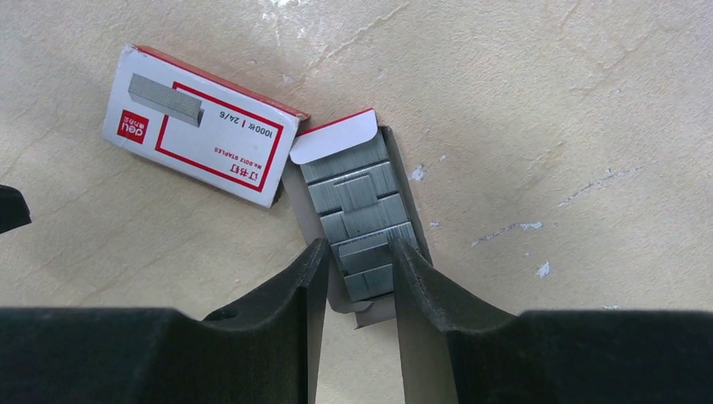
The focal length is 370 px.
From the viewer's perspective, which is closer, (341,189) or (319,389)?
(341,189)

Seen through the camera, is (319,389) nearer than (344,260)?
No

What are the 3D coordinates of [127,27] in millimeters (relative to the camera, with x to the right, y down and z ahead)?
(-92, -71, 141)

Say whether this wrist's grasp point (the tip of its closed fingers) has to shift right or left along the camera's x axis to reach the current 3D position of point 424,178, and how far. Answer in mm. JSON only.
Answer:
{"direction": "right", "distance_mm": 27}

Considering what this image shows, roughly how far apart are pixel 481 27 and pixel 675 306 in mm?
150

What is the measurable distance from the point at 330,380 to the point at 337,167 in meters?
0.108

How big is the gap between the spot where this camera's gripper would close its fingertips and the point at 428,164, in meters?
0.044

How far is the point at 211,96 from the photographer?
0.132 metres

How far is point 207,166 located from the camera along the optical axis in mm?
138

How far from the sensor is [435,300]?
83 millimetres

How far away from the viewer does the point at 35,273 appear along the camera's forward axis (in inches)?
6.68

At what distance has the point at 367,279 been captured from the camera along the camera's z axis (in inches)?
6.13

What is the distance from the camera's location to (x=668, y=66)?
0.454 feet

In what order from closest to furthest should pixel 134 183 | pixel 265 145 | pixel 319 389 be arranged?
pixel 265 145
pixel 134 183
pixel 319 389

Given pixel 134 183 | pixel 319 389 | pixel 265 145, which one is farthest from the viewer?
pixel 319 389

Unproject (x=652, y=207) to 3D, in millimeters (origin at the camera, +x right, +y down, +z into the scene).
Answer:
(121, 0, 152)

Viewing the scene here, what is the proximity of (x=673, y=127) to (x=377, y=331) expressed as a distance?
0.150 metres

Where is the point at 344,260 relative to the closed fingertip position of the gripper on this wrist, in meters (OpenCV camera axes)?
(-0.006, 0.007, 0.004)

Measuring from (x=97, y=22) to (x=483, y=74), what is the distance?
15.2cm

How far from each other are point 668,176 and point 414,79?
11.2 cm

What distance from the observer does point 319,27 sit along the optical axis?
0.139 m

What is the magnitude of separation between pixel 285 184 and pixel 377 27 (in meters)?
0.071

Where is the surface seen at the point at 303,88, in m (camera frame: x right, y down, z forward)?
(-0.024, -0.047, 0.145)

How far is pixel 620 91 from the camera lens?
14.1 cm

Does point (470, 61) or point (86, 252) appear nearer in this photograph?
point (470, 61)

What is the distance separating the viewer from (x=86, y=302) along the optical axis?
0.173 m

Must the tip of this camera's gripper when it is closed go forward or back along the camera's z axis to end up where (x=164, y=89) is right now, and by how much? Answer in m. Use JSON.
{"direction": "back", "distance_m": 0.018}
